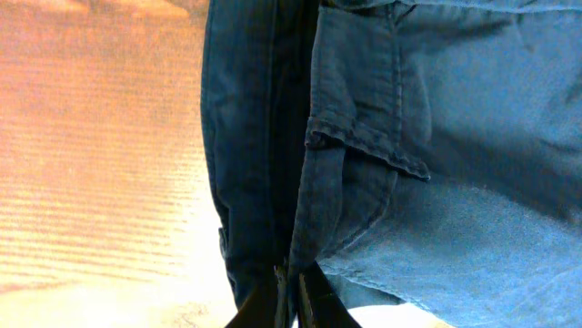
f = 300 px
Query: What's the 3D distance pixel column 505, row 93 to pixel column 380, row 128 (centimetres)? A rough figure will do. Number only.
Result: 9
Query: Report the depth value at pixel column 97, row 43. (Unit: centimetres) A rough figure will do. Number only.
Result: 18
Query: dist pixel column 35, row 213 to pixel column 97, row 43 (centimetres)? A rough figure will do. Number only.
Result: 12
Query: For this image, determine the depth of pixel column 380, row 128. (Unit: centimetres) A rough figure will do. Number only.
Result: 18
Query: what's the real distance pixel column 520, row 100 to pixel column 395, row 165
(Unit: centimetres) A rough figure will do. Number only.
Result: 9
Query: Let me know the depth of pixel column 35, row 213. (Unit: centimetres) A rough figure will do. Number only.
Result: 20
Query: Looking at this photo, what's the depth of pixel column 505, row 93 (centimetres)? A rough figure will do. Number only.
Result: 19
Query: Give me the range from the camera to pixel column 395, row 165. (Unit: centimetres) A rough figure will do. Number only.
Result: 18
